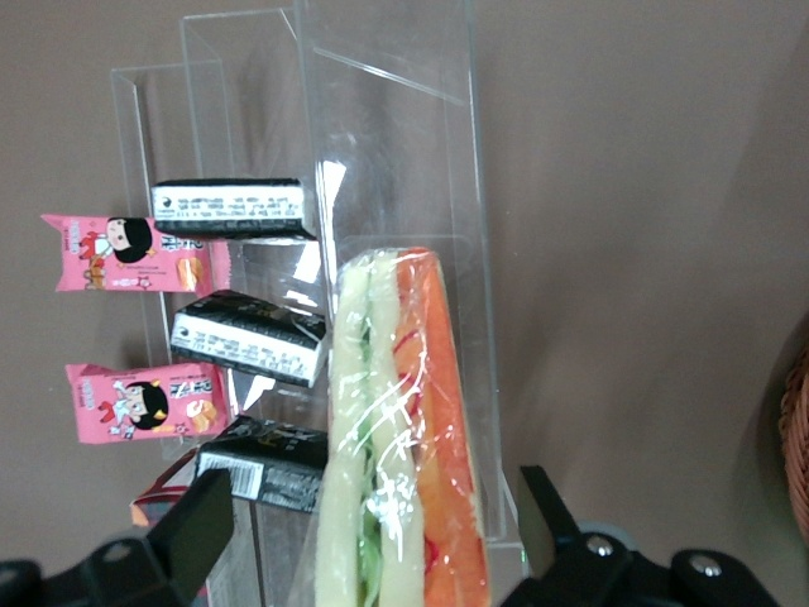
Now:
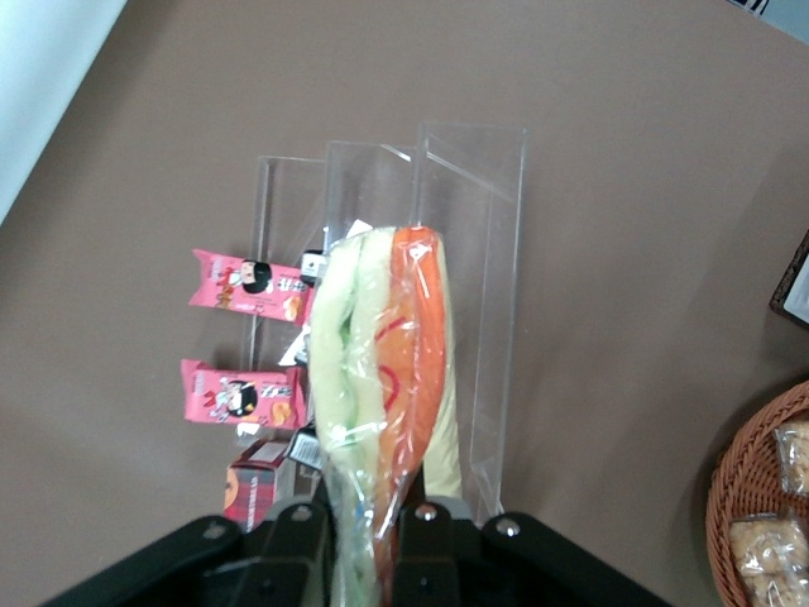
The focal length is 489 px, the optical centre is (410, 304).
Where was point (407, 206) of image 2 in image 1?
[331, 111]
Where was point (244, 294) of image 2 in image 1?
[120, 264]
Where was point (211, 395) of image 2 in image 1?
[107, 406]
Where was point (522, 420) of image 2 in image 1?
[527, 369]
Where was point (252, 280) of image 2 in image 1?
[125, 244]
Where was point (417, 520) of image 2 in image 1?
on the gripper
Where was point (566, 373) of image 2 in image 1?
[576, 300]
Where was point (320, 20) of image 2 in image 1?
out of view
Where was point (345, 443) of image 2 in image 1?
moved
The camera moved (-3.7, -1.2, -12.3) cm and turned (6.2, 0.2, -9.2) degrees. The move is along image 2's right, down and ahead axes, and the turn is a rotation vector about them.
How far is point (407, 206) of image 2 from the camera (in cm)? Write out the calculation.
Same point in image 1: (331, 111)
Lens distortion: small
Corrected for the turn = (331, 111) rotated by (-6.2, -0.2, 9.2) degrees = (359, 160)
Parallax in x = 359 - 407 = -48 px
Pixels from centre = 359 - 410 = -51 px
Depth = (focal length · move right - pixels from centre · move ahead) / parallax = (489 · (-3.7) - (-51) · (-12.3)) / (-48) = (-1809.3 - 627.3) / (-48) = -2436.6 / (-48) = 50.8 cm
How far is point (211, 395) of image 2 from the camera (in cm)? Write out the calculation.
Same point in image 1: (107, 406)
Lens distortion: small
Corrected for the turn = (107, 406) rotated by (-6.2, -0.2, 9.2) degrees = (80, 411)
Parallax in x = 80 - 211 = -131 px
Pixels from centre = 80 - 410 = -330 px
Depth = (focal length · move right - pixels from centre · move ahead) / parallax = (489 · (-3.7) - (-330) · (-12.3)) / (-131) = (-1809.3 - 4059) / (-131) = -5868.3 / (-131) = 44.8 cm
